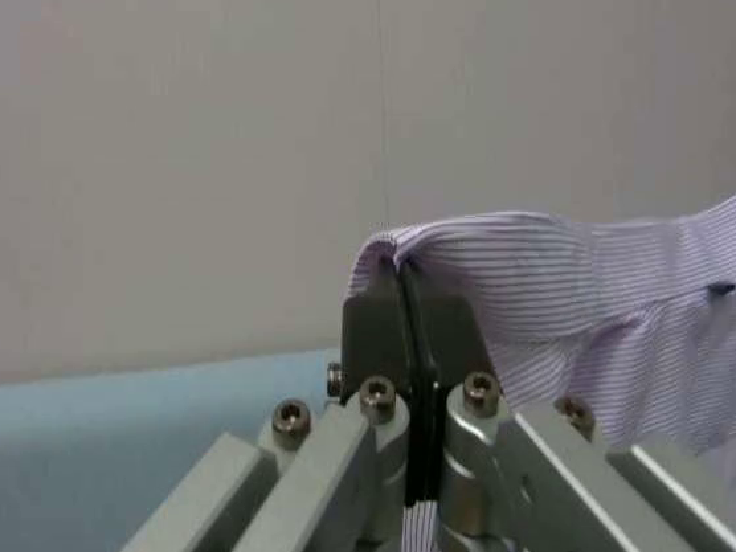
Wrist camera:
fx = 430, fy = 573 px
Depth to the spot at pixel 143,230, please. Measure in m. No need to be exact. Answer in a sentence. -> In camera coordinates, the spot at pixel 143,230 has a depth of 0.60 meters.
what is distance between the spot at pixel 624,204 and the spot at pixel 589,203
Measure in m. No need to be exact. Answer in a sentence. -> The distance from the spot at pixel 624,204 to the spot at pixel 589,203 is 0.06 meters.
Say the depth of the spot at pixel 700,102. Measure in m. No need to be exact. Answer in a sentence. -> The distance from the camera to the spot at pixel 700,102 is 0.65 meters.
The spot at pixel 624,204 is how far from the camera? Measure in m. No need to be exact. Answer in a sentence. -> The camera sees the spot at pixel 624,204 at a depth of 0.67 meters.
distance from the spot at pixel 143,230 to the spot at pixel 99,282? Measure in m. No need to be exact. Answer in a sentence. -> As the crow flies, the spot at pixel 143,230 to the spot at pixel 99,282 is 0.09 meters.
